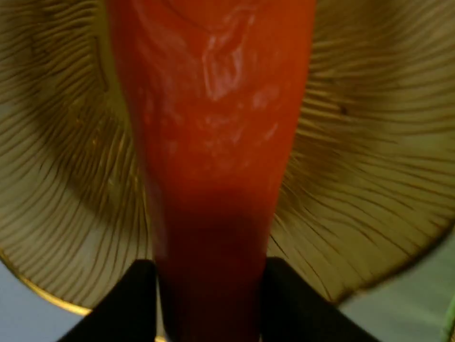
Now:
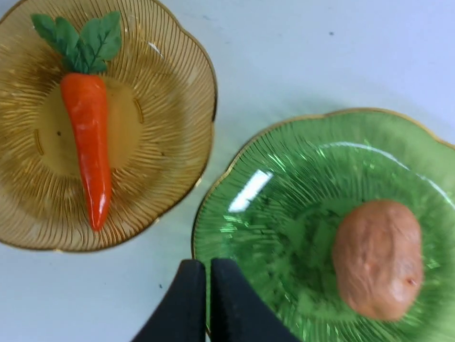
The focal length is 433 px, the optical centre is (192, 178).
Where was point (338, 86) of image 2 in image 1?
out of view
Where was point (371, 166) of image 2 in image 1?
out of view
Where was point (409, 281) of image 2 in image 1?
out of view
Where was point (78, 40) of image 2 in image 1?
out of view
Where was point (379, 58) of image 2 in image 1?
out of view
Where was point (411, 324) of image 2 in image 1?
out of view
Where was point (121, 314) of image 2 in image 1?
hidden
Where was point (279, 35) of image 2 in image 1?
out of view
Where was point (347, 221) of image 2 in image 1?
out of view
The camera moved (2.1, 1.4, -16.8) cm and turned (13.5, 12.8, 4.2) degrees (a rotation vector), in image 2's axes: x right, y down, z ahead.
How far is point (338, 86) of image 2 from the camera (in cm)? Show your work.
Same point in image 1: out of view, so can't triangulate
Depth by eye ≈ 37.6 cm
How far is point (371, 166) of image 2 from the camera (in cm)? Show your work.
Same point in image 1: out of view, so can't triangulate
Depth by eye ≈ 34.4 cm
